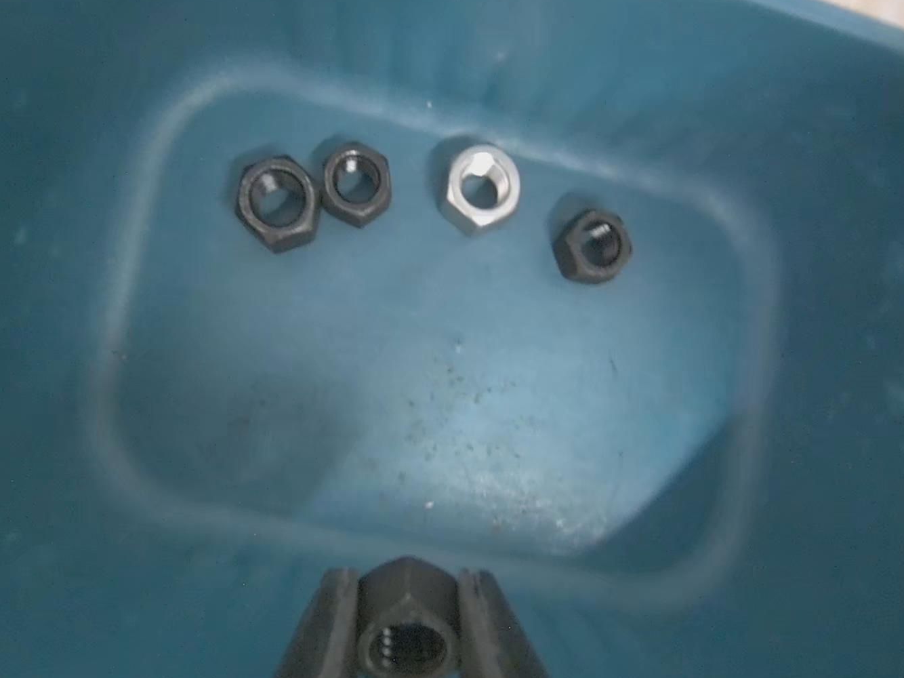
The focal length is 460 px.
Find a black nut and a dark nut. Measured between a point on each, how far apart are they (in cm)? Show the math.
Black nut: at (593, 245), depth ~ 15.1 cm
Dark nut: at (281, 222), depth ~ 14.1 cm
Offset in the image plane ~ 10.1 cm
Depth offset = 15.1 - 14.1 = 1.0 cm
Straight-line distance = sqrt(offset in the image plane**2 + depth offset**2) = sqrt(10.1**2 + 1.0**2) = 10.1 cm
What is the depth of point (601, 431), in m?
0.154
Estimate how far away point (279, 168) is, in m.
0.133
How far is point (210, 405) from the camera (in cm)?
13.9
